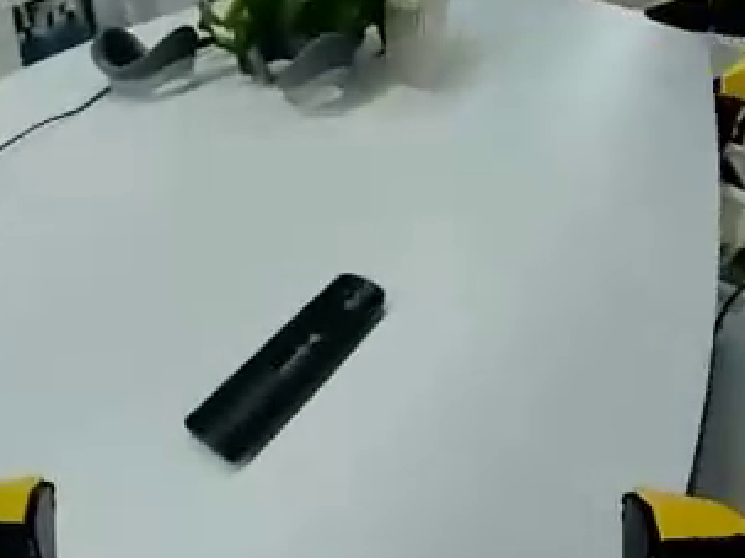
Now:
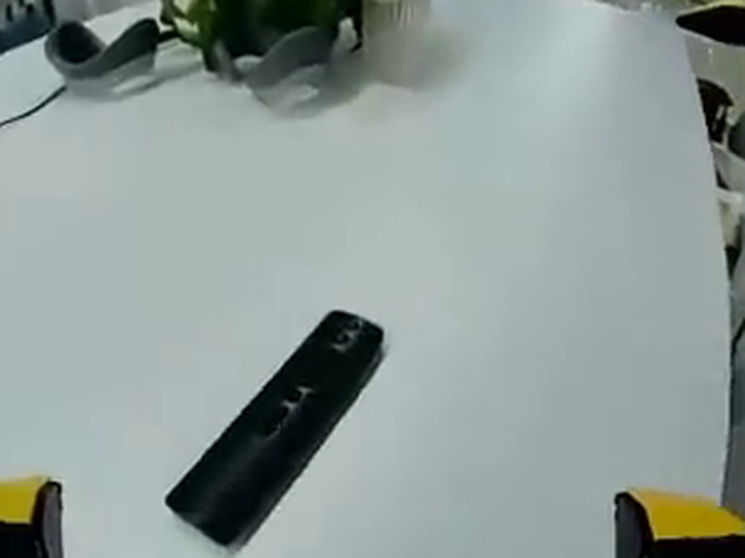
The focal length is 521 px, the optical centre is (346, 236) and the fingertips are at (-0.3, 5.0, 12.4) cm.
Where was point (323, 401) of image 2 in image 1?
[328, 347]
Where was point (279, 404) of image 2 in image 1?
[290, 347]
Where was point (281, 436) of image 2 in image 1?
[289, 372]
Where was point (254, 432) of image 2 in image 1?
[266, 367]
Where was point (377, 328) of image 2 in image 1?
[379, 289]
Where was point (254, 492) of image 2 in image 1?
[262, 417]
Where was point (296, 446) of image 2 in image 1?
[302, 381]
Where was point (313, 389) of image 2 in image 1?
[321, 336]
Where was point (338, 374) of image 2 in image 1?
[343, 326]
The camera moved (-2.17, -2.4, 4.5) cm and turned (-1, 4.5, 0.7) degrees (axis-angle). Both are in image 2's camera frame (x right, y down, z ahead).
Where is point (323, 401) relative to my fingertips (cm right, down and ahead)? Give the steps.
Match in image 1: (328, 347)
Lens distortion: too large to triangulate
Depth by eye ≈ 25.4 cm
Right of the camera ≈ -1.2 cm
Down from the camera ≈ 8.4 cm
From the fingertips = (right, down, depth) - fingertips = (-1.2, 8.4, 25.4) - (-0.3, 5.0, 12.4) = (-0.9, 3.4, 13.0) cm
Between the fingers? no
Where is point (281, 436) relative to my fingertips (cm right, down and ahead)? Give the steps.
Match in image 1: (289, 372)
Lens distortion: too large to triangulate
Depth by eye ≈ 23.6 cm
Right of the camera ≈ -3.1 cm
Down from the camera ≈ 9.6 cm
From the fingertips = (right, down, depth) - fingertips = (-3.1, 9.6, 23.6) - (-0.3, 5.0, 12.4) = (-2.8, 4.6, 11.2) cm
Between the fingers? no
